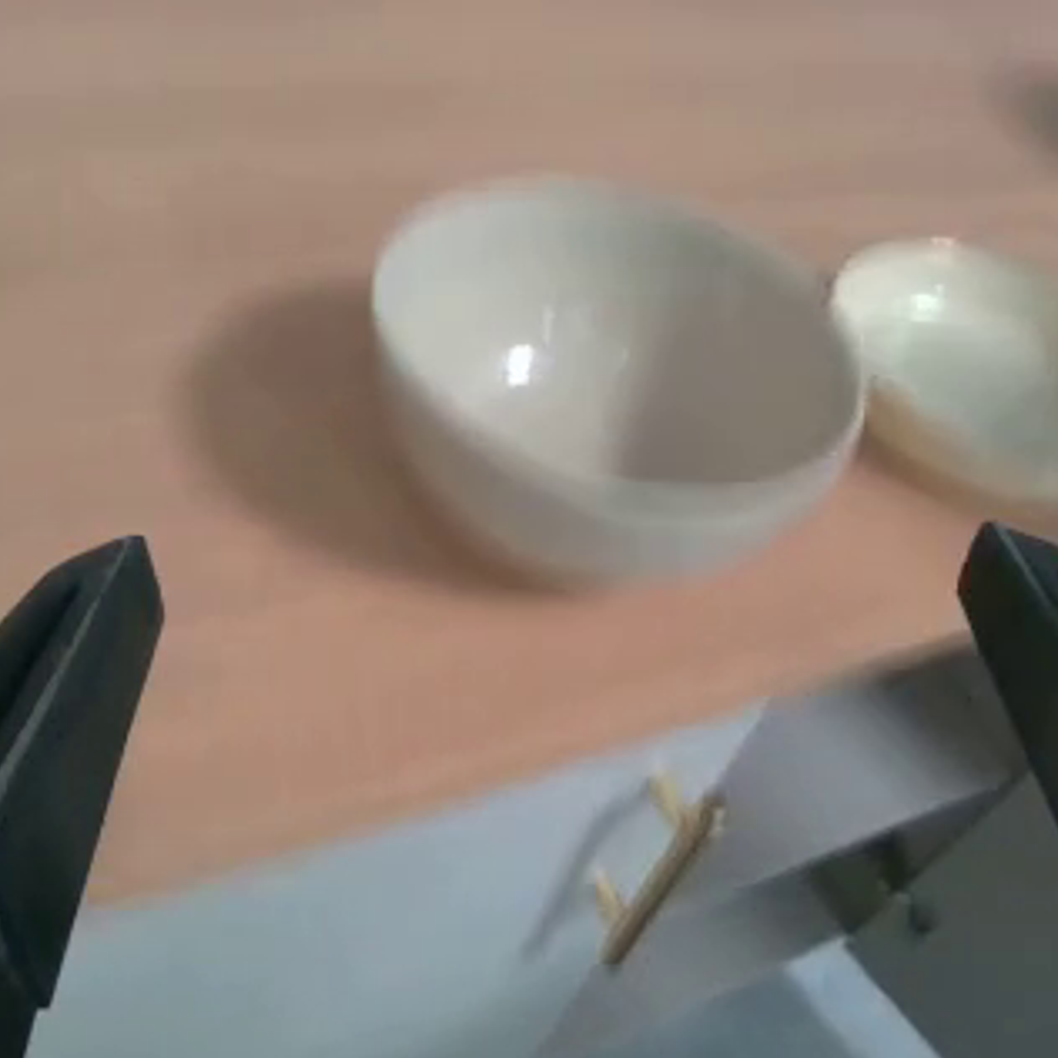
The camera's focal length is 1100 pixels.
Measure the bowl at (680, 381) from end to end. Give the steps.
Real span ≈ 13.1 cm
Edges: (386, 381), (858, 381)
Span in pixels = 858 - 386 = 472 px
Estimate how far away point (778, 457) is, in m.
0.319
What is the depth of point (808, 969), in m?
1.078
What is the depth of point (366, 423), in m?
0.338
